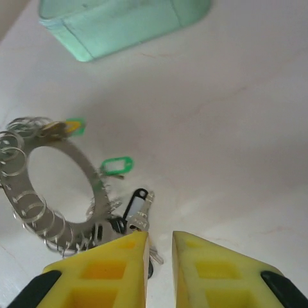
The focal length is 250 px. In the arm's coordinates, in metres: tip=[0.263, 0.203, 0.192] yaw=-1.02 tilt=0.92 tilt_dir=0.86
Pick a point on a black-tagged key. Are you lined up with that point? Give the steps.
Black-tagged key: at (136, 202)
Where the gripper would land if lowered straight down: (227, 253)
Gap right in the image ≈ -0.102 m
Gap up in the image ≈ 0.058 m
Image right, in the arm's axes = (cos(yaw), sin(yaw)) = (cos(-1.02), sin(-1.02)) = (0.523, -0.852)
Image up, in the arm's axes = (-sin(yaw), cos(yaw)) = (0.852, 0.523)
Move = gap right × image right + gap up × image up = -0.102 × (0.523, -0.852) + 0.058 × (0.852, 0.523) = (-0.004, 0.117) m
New position = tip + move = (0.263, 0.203) + (-0.004, 0.117) = (0.259, 0.320) m
Distance to move = √((-0.004)² + 0.117²) = 0.117 m
Lined up (within 0.02 m)? 0.117 ≥ 0.02, so no
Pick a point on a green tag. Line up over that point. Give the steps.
Green tag: at (117, 166)
Where the gripper would land if lowered straight down: (227, 253)
Gap right in the image ≈ -0.134 m
Gap up in the image ≈ 0.109 m
Image right, in the arm's axes = (cos(yaw), sin(yaw)) = (cos(-1.02), sin(-1.02)) = (0.523, -0.852)
Image up, in the arm's axes = (-sin(yaw), cos(yaw)) = (0.852, 0.523)
Move = gap right × image right + gap up × image up = -0.134 × (0.523, -0.852) + 0.109 × (0.852, 0.523) = (0.023, 0.171) m
New position = tip + move = (0.263, 0.203) + (0.023, 0.171) = (0.286, 0.374) m
Distance to move = √(0.023² + 0.171²) = 0.173 m
Lined up before moving (within 0.02 m)? 0.173 ≥ 0.02, so no
